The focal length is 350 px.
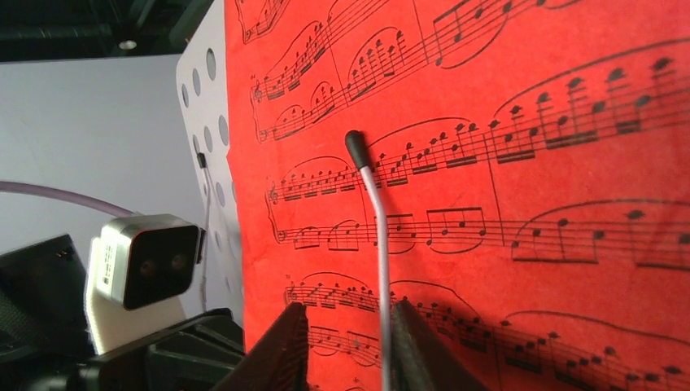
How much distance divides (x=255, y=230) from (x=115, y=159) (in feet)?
2.197

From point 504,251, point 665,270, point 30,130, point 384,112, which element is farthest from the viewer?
point 30,130

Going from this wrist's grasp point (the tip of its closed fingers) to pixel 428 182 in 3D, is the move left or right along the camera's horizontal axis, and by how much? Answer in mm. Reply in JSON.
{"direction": "right", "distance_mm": 20}

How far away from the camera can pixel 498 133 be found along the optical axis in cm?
7.3

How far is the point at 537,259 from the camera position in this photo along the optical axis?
72mm

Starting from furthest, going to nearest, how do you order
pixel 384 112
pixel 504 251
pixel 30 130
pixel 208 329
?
pixel 30 130 → pixel 208 329 → pixel 384 112 → pixel 504 251

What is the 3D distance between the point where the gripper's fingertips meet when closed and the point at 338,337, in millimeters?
54

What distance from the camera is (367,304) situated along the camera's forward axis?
12.6cm

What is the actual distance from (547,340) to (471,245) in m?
0.025

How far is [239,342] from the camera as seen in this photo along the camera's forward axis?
0.598 ft

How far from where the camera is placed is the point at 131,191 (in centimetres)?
70.1

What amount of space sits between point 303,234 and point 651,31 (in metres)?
0.123

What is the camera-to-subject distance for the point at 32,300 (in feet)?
0.656

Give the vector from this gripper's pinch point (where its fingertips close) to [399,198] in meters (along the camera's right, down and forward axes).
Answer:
(0.014, -0.034, 0.007)

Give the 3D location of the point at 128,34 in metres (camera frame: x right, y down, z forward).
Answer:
(-1.565, -1.178, 2.487)

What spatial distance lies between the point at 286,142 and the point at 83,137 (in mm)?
701

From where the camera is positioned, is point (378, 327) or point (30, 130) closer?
point (378, 327)

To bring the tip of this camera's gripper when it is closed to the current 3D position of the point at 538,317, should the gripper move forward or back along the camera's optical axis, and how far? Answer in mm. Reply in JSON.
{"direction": "back", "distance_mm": 22}

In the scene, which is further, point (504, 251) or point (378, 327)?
point (378, 327)

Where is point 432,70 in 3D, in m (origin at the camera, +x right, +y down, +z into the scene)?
(0.021, -0.031, 0.084)

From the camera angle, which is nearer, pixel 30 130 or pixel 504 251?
pixel 504 251

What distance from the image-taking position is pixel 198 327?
19.1cm

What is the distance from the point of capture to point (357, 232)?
12.4 centimetres

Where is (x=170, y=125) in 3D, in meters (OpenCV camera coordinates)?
(-0.382, -0.158, 0.753)

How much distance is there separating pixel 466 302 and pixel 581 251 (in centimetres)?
3.2

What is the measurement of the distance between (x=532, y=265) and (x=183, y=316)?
0.202 meters

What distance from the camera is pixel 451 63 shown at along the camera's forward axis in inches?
3.11
